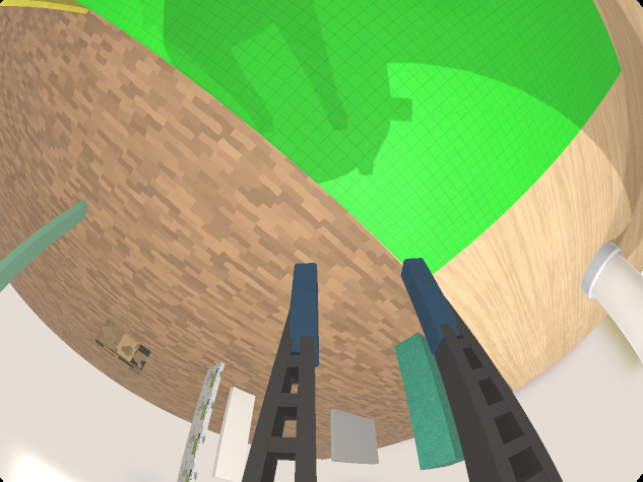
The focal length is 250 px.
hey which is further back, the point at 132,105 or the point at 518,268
The point at 132,105 is further away.

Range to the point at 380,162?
Roughly 14.6 cm from the viewpoint.

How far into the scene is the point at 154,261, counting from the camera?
Depth: 120.0 cm.

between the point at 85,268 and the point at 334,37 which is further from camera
That's the point at 85,268.

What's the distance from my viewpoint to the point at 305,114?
That's 13.1 cm.

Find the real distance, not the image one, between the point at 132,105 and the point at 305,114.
Close to 119.1 cm.

